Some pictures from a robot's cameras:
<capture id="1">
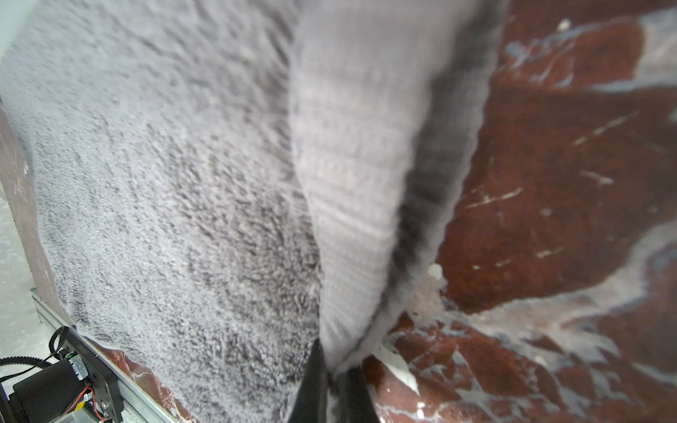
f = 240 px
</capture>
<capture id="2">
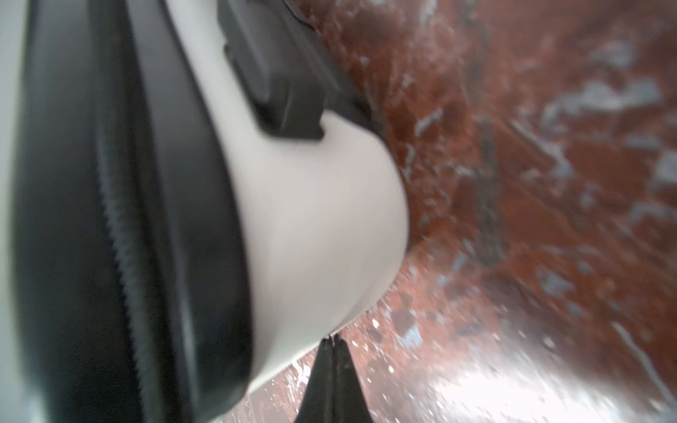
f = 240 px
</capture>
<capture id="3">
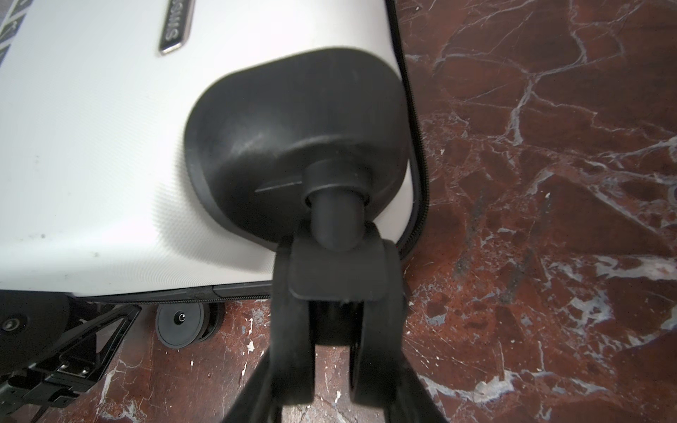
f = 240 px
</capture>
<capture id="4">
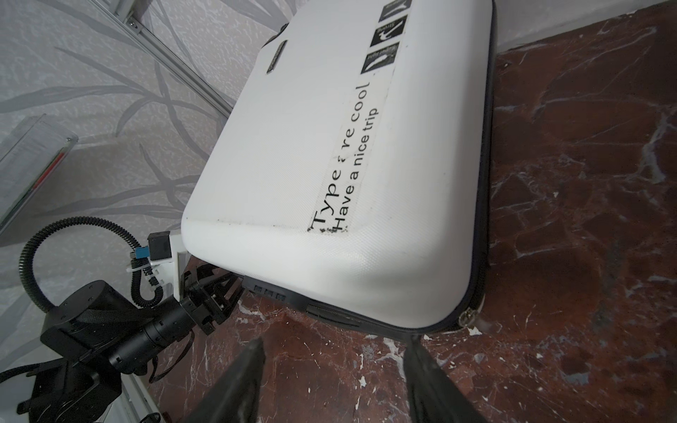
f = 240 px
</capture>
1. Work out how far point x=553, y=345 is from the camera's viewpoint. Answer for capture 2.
3.2 in
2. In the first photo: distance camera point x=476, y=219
2.8 in
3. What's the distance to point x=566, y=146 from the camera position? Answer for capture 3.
9.1 in
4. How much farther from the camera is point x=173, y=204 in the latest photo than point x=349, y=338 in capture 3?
25.1 in
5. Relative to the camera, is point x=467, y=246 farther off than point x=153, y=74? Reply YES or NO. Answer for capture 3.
YES
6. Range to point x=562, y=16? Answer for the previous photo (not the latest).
10.6 in
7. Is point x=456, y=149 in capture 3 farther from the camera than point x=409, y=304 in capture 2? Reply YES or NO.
YES
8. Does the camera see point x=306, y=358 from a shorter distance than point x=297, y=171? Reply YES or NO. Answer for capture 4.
NO
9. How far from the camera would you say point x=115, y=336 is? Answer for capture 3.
10.3 in
